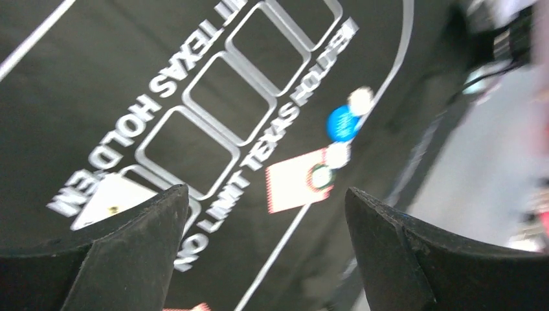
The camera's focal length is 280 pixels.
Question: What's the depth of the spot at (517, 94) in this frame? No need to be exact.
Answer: about 24 in

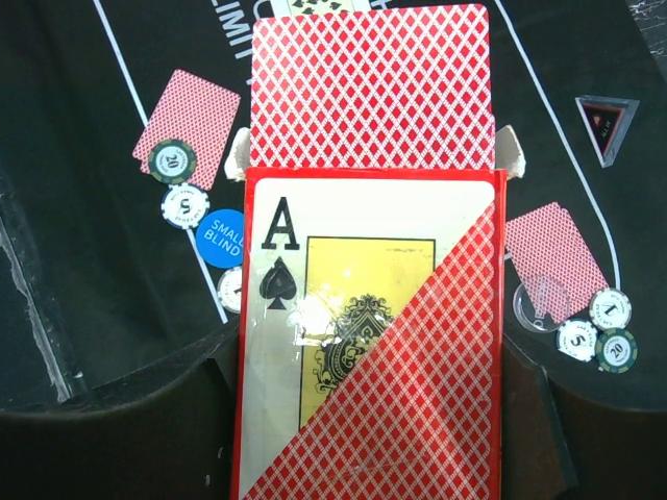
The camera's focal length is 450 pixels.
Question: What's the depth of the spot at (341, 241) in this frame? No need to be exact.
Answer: about 4 in

